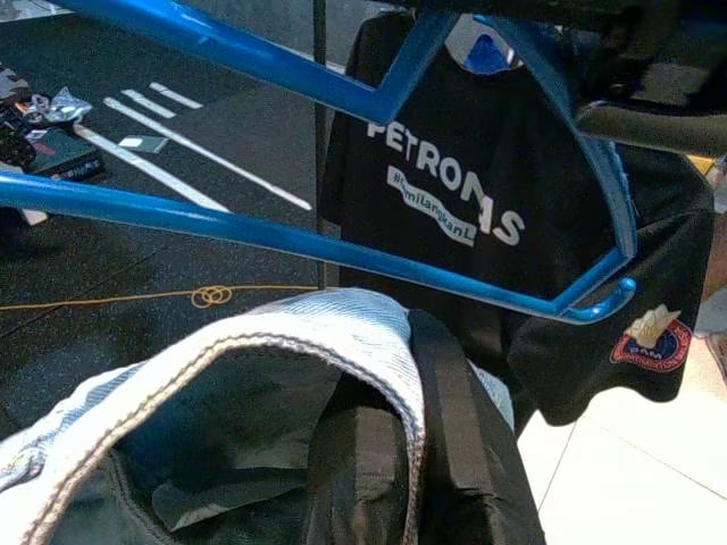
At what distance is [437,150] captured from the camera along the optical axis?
0.51 m

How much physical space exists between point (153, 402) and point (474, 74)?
0.45m

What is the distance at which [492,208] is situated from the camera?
471 mm

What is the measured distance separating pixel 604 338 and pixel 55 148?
152.6 cm

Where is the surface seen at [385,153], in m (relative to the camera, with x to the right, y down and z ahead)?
(0.022, -0.150, 0.575)

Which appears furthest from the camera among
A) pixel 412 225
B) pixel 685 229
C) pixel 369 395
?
pixel 412 225

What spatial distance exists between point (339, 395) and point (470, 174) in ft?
1.47

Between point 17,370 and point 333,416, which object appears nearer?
point 333,416

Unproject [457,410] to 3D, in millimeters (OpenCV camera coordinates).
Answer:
(13, 19, 65)

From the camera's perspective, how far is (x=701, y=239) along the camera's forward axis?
1.108 feet

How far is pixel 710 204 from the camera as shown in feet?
1.08

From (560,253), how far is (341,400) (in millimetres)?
410

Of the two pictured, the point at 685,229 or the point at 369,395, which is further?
the point at 685,229

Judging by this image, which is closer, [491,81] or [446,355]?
[446,355]

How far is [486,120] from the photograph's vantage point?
445 millimetres

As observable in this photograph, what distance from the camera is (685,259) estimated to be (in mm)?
347

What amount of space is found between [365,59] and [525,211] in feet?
0.87

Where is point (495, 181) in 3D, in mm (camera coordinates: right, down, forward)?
(129, -92, 459)

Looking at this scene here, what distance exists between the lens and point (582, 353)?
42.0 centimetres

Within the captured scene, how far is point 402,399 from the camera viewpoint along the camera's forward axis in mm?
63

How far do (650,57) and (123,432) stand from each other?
89 mm

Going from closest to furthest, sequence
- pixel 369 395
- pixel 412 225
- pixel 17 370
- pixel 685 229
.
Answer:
pixel 369 395 < pixel 685 229 < pixel 412 225 < pixel 17 370

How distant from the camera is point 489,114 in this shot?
0.44 metres
